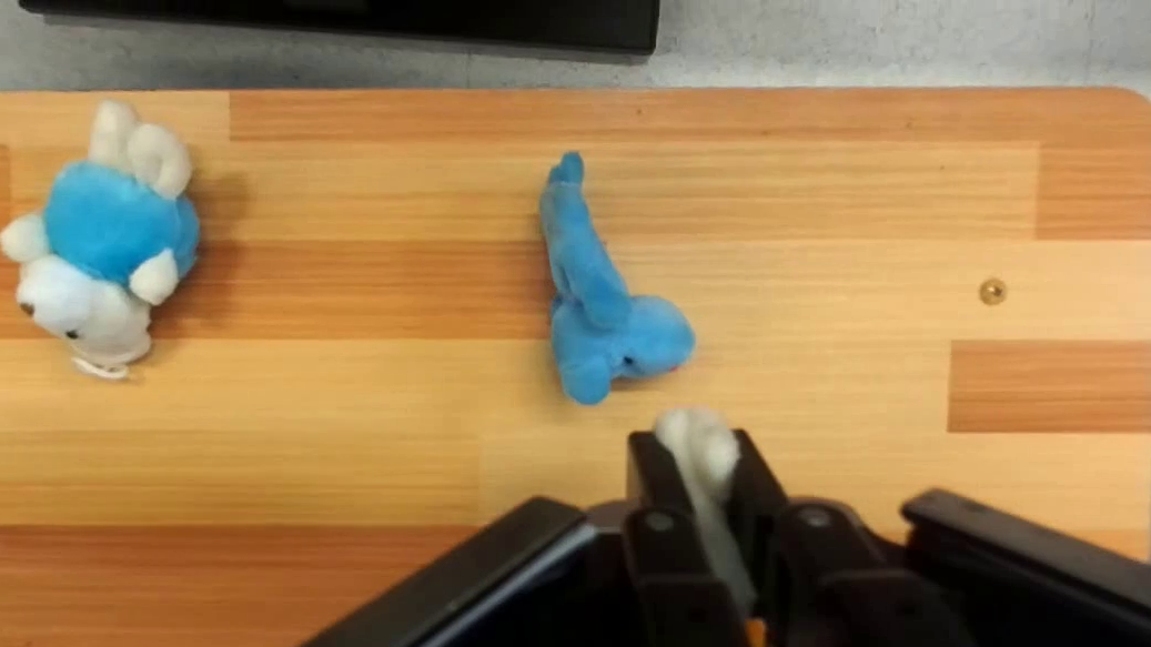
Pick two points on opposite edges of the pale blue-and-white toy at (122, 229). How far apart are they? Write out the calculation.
Actual span ≈ 6.6 cm
Edges: (45, 329), (186, 148)
Apparent span = √((186 - 45)² + (329 - 148)²) = 229 px
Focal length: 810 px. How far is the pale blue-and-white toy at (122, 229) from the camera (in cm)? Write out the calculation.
Depth = focal length × actual span / apparent span = 810 × 6.6 / 229 = 23.3 cm
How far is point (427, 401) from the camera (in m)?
0.275
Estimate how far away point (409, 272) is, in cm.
27.1
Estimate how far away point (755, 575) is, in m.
0.140
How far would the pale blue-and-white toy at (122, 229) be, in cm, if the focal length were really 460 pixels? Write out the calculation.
Depth = focal length × actual span / apparent span = 460 × 6.6 / 229 = 13.3 cm
